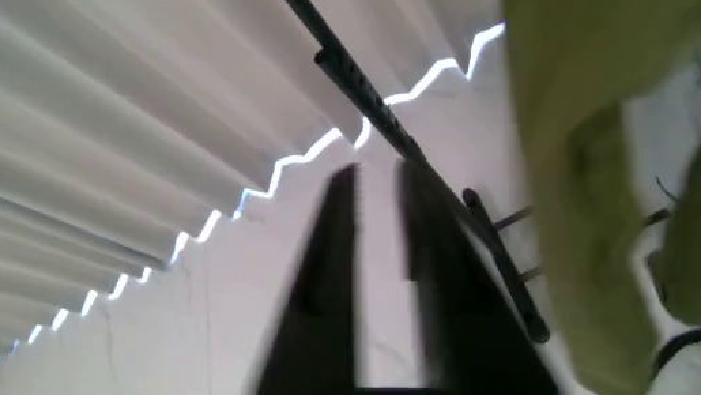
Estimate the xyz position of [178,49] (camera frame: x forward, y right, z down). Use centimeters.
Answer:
(114.7, -45.4, -39.1)

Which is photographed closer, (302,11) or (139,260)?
(302,11)

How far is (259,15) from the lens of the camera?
1.129 meters

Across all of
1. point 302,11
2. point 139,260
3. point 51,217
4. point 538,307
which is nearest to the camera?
point 302,11

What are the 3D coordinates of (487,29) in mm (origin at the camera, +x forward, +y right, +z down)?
(1318, 411, -504)

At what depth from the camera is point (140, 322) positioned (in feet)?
5.376

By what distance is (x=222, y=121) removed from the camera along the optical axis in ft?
4.473

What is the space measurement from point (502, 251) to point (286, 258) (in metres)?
0.673

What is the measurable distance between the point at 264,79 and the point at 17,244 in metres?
1.040

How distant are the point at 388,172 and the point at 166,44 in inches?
28.28

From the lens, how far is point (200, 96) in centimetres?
126.9

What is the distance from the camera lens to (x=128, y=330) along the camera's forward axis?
165.5cm

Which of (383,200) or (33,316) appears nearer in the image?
(383,200)

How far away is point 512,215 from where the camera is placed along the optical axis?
3.609 feet

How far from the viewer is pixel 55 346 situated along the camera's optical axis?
73.06 inches

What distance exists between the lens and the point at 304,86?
1.320 meters

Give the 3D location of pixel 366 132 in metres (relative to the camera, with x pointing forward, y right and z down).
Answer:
(1.486, 0.054, -0.217)

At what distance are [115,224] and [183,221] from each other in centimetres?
22.9

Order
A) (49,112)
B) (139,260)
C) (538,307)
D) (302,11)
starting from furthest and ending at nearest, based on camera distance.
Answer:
(139,260) > (49,112) > (538,307) > (302,11)

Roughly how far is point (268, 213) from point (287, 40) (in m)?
0.615

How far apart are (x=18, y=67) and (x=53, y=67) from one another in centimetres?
7.6

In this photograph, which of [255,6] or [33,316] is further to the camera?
[33,316]

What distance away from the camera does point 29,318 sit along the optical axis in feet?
5.991
